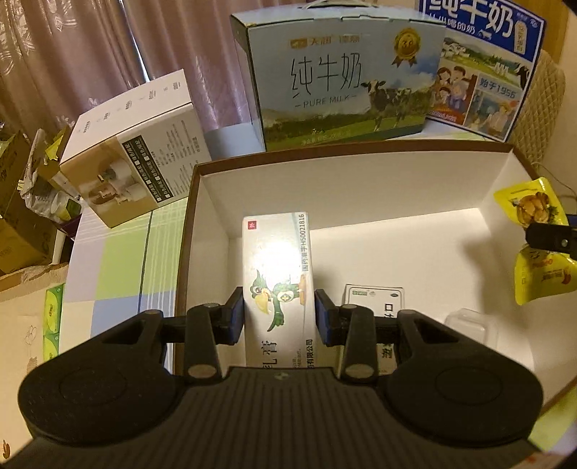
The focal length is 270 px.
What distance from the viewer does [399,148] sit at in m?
0.22

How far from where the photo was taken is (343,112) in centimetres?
32.7

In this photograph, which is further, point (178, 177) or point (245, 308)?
point (178, 177)

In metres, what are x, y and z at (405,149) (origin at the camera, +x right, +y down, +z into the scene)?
(0.113, -0.072, 0.218)

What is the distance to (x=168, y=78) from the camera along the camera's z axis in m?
0.31

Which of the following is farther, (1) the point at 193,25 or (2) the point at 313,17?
(1) the point at 193,25

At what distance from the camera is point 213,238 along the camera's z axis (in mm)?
244

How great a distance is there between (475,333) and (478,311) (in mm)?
26

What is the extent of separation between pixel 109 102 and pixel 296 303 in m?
0.38

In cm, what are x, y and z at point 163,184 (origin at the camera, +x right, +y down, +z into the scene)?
(-15.3, -5.8, 32.4)

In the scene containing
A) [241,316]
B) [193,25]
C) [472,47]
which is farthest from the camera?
[193,25]

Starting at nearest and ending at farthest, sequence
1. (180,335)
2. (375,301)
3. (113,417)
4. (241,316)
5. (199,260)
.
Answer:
(113,417)
(180,335)
(241,316)
(199,260)
(375,301)

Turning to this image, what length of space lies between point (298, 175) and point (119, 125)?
0.22 metres

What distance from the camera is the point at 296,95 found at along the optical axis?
11.39 inches

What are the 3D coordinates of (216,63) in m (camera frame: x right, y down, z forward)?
(-0.300, -0.764, 1.046)

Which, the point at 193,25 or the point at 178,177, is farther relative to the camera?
the point at 193,25

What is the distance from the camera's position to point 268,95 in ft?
0.92

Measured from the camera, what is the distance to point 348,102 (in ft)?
1.03

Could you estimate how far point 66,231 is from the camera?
2.351 ft

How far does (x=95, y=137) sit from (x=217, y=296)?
0.24m

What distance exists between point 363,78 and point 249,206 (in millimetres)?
216

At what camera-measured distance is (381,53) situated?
0.863ft

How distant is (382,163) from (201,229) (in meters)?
0.17
